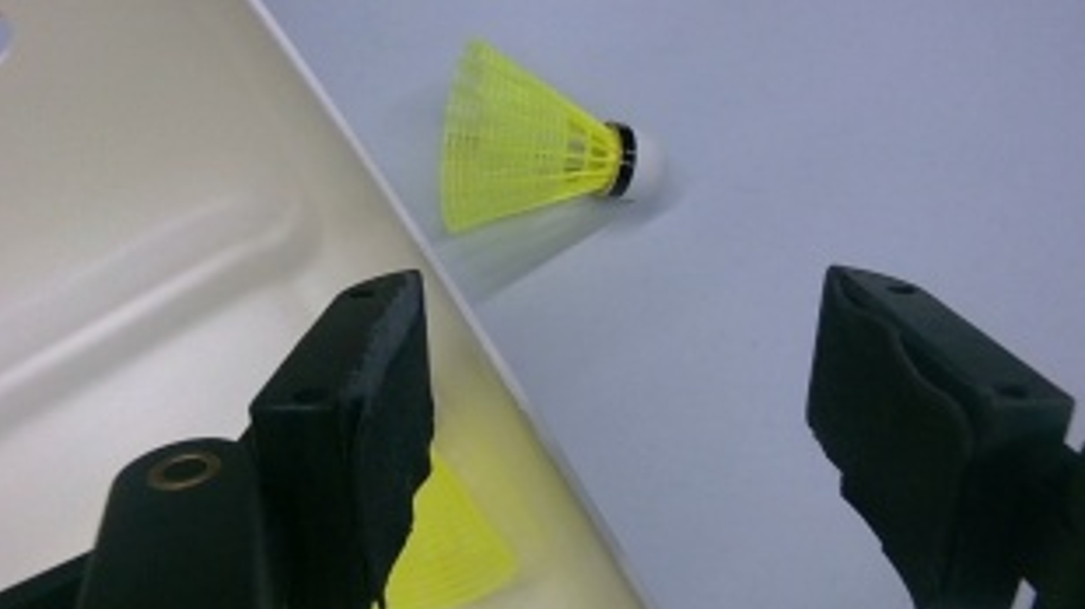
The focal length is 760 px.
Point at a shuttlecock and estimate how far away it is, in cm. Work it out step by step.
Pixel: (537, 155)
Opposite edges: (446, 136), (645, 136)
Size in the image = 645 - 446 = 199 px
Real size ~ 7.1 cm
Distance = focal length * real size / size in the image = 760 * 7.1 / 199 = 27.1 cm
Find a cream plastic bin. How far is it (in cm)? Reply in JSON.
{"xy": [110, 215], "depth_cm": 26.9}
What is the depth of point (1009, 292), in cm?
30.1
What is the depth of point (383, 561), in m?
0.085
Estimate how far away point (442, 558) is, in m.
0.249
